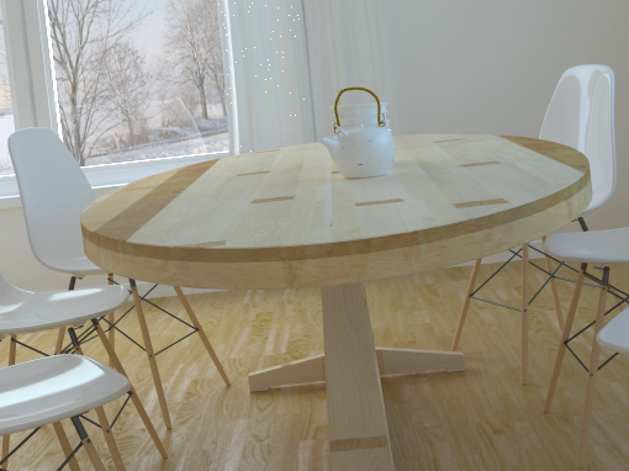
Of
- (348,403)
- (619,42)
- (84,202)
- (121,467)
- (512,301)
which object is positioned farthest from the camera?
(619,42)

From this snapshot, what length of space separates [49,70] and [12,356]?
2.50m

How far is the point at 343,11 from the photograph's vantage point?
4886mm

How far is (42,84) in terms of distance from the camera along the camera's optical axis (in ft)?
16.7

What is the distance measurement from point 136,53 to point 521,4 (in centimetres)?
182

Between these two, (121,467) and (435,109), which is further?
(435,109)

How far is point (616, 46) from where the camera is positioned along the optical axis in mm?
4978

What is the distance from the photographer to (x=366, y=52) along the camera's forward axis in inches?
194

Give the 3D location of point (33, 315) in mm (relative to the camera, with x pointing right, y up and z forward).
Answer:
(-714, -200, 2814)

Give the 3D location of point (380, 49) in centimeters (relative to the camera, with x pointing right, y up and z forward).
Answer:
(30, 84, 492)

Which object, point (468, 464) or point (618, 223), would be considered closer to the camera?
point (468, 464)

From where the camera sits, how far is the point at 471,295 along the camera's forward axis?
11.9 feet

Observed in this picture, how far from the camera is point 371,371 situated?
219 centimetres

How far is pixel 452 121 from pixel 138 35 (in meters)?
1.53

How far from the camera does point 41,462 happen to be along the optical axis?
3.09 m

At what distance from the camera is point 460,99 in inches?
198

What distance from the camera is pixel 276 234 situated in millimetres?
1823

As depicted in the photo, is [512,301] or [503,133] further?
[503,133]

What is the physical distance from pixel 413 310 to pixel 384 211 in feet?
8.08

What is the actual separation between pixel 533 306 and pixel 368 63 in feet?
4.55

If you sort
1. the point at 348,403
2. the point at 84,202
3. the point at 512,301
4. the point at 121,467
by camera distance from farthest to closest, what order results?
1. the point at 512,301
2. the point at 84,202
3. the point at 121,467
4. the point at 348,403

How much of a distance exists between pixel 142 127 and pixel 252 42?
2.30 ft

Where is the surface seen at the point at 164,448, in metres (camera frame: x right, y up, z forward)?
(-0.41, -0.58, 3.10)
